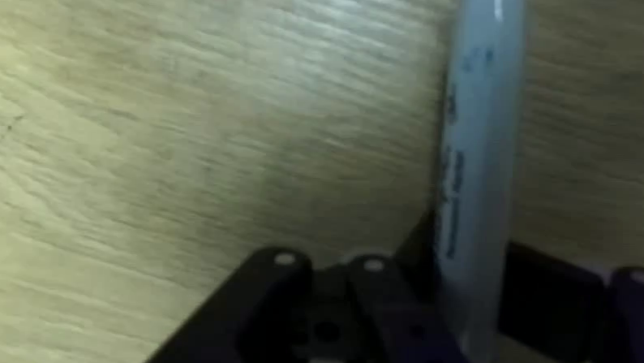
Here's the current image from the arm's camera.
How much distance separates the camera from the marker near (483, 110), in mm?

Approx. 129 mm

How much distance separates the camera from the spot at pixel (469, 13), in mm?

Approx. 131 mm

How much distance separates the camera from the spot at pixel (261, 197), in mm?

Approx. 177 mm

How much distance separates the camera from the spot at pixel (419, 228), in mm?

Approx. 158 mm

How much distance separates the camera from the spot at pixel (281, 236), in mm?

Approx. 178 mm

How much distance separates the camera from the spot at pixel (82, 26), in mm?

Approx. 173 mm

